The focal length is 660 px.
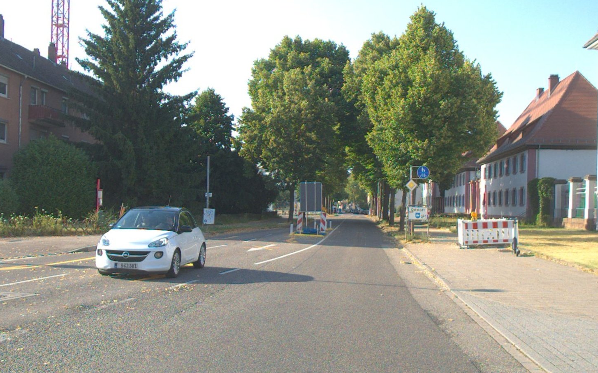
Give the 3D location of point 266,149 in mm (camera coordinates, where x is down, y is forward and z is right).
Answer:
(-3158, 58992, -2880)

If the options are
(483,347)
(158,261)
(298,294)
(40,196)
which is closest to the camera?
(483,347)

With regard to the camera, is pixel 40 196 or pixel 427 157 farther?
pixel 40 196

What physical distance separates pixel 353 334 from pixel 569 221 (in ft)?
146

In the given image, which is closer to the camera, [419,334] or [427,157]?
[419,334]

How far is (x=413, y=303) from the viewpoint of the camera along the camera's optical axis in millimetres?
11391

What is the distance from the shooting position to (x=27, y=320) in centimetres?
853

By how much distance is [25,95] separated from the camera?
4364 centimetres

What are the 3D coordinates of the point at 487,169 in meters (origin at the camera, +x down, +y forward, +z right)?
(-1.92, 80.09, 22.39)

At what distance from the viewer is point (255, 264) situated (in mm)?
17894

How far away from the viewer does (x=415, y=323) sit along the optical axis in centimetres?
946

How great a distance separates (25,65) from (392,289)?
40944 millimetres

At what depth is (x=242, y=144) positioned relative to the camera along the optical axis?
56697 millimetres

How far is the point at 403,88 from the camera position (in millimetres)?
32817

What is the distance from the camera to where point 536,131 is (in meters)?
61.2

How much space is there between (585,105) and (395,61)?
1397 inches

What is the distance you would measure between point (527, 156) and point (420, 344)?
56.8 m

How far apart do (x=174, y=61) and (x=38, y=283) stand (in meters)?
32.5

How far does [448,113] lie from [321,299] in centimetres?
2165

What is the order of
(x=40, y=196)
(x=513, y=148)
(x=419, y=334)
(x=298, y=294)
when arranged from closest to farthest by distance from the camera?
1. (x=419, y=334)
2. (x=298, y=294)
3. (x=40, y=196)
4. (x=513, y=148)

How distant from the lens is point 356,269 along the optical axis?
17.9 meters

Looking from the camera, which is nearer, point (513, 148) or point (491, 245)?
point (491, 245)

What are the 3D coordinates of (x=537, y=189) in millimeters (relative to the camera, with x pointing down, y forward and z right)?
(235, 58130, 20545)
